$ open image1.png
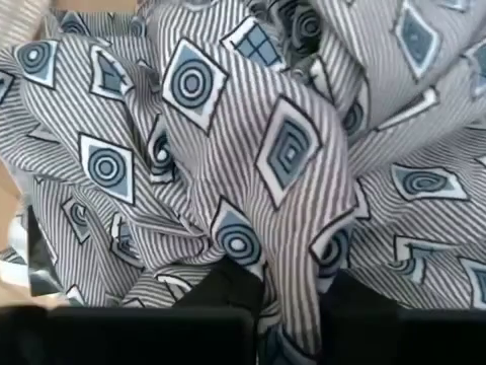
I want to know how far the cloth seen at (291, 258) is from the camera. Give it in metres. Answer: 0.075 m
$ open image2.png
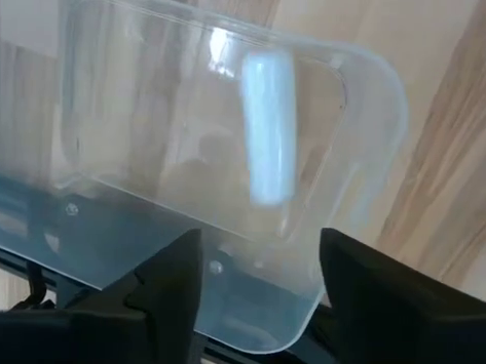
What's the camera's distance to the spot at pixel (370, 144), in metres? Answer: 0.188 m
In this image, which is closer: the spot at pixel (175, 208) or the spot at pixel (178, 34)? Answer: the spot at pixel (178, 34)
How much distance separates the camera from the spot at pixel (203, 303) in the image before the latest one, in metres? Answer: 0.060 m
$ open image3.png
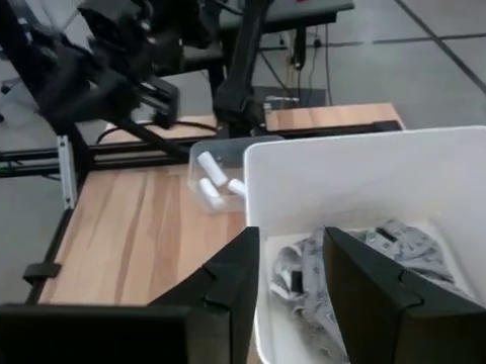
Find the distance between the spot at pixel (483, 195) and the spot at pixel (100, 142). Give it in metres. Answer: 0.812 m
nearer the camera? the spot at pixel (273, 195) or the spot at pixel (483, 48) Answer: the spot at pixel (273, 195)
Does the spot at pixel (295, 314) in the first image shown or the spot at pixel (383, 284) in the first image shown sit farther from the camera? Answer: the spot at pixel (383, 284) in the first image shown
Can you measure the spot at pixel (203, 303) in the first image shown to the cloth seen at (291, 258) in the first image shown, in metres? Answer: 0.024 m
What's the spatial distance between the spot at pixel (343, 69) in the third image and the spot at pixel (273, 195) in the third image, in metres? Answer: 2.372 m
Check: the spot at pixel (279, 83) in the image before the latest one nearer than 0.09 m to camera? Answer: no
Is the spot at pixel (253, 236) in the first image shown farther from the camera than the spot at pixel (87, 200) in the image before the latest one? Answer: no
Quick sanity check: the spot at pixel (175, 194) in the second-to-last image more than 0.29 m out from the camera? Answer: no
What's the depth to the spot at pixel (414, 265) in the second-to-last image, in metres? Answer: 0.205 m
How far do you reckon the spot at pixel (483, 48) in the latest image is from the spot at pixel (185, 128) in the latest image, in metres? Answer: 3.024 m
